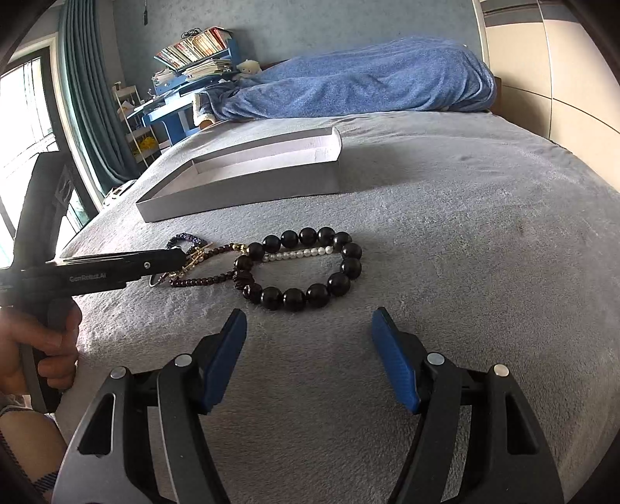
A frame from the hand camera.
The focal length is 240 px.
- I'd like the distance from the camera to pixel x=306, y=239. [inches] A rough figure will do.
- about 7 inches
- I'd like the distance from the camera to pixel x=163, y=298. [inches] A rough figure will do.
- about 7 inches
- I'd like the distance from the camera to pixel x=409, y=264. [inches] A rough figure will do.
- about 6 inches
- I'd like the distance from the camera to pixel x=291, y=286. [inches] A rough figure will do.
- about 6 inches
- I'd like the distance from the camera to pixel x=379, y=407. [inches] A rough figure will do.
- about 3 inches
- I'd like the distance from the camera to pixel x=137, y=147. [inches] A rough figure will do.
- about 63 inches
